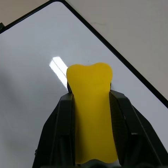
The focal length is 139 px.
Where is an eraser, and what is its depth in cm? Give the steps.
Location: (91, 112)
Endpoints: (89, 65), (94, 158)
Size in the image = √((94 - 89)² + (158 - 65)²) = 93 px
True size ≈ 6.2 cm
Depth = focal length × true size / size in the image = 139 × 6.2 / 93 = 9.3 cm
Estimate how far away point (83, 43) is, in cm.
14.3
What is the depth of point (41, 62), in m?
0.140
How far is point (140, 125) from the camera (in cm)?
6.5
